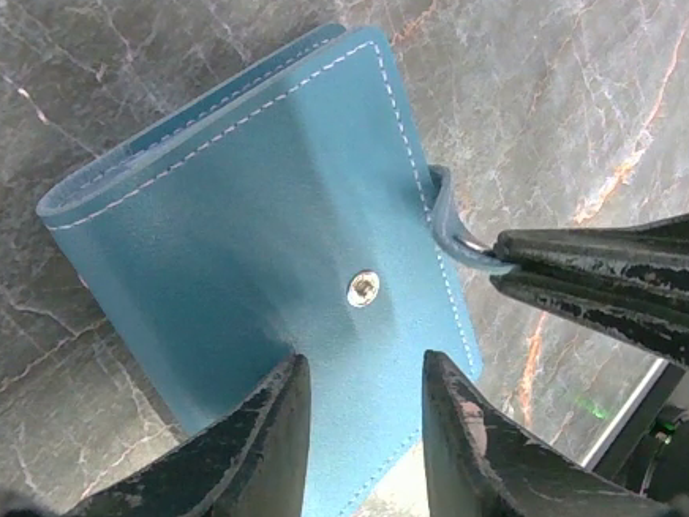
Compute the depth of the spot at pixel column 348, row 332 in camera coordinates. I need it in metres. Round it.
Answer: 0.15 m
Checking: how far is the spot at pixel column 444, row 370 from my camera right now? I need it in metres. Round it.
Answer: 0.12 m
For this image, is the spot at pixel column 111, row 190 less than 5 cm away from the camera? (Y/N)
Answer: N
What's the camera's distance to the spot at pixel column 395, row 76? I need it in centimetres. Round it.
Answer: 14 cm
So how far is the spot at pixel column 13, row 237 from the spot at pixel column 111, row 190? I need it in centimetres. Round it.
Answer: 2 cm
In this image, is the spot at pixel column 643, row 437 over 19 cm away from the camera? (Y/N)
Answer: Y
